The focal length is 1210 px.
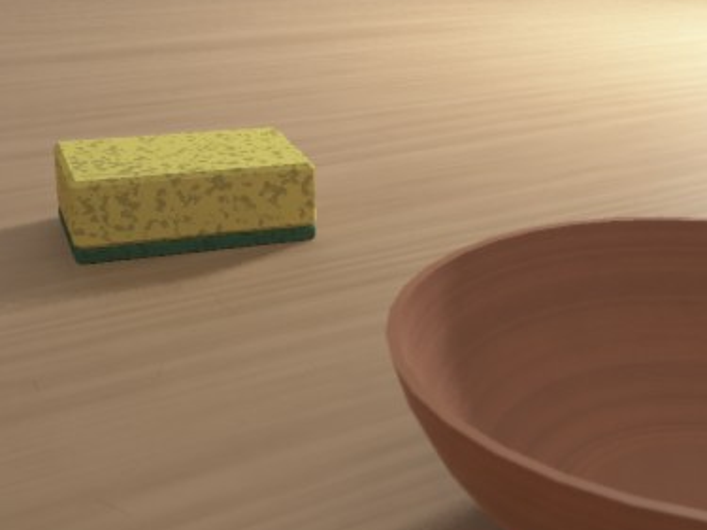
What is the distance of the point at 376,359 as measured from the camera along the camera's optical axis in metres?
0.40

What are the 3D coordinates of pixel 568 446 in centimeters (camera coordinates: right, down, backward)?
(5.9, 5.0, -33.4)

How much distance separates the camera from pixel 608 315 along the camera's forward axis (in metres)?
0.36

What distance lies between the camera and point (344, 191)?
1.863ft

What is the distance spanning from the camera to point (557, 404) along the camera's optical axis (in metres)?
0.34

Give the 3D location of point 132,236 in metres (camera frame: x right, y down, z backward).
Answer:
(-0.083, -0.011, -0.482)

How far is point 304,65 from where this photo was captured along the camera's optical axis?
0.82 m

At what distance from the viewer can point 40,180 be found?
1.903 feet

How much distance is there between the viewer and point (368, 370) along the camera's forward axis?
1.292 ft

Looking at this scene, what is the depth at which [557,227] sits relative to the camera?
0.36m

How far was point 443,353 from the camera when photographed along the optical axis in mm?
319

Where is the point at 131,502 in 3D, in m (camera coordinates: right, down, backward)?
(-0.056, 0.061, -0.325)
